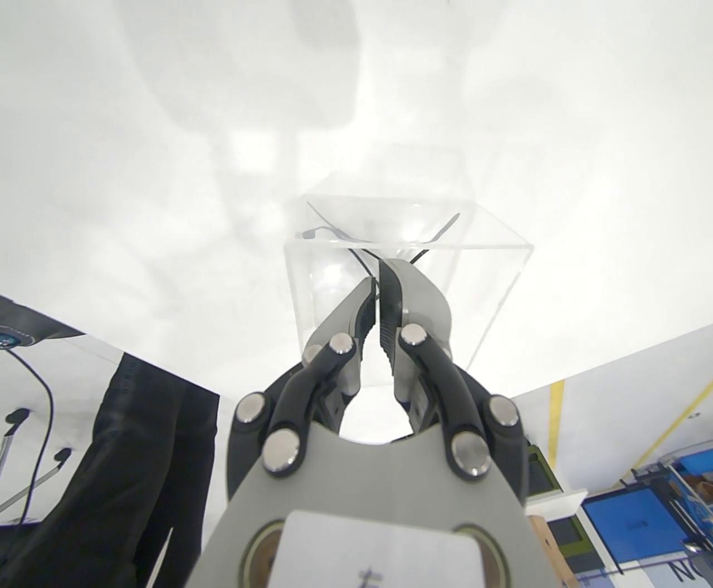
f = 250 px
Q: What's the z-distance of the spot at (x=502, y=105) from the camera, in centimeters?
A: 10.4 centimeters
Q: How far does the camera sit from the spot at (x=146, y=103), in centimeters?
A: 8.9 centimeters
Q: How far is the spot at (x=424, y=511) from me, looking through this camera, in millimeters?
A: 50 millimeters
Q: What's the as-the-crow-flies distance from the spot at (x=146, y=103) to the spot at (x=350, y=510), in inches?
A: 5.5 inches
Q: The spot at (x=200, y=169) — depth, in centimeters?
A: 10.4 centimeters
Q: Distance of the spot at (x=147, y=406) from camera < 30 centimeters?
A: No
